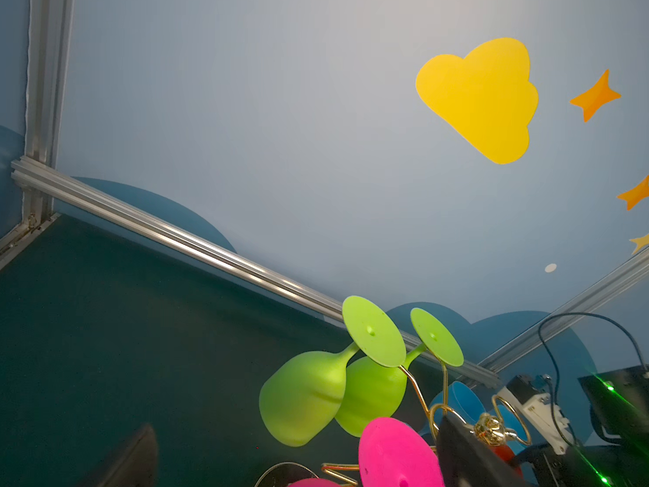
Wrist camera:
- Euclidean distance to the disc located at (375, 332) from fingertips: 20.0 cm
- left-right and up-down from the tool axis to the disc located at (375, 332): right: 7.9 cm, down: 9.1 cm
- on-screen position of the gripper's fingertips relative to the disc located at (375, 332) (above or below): below
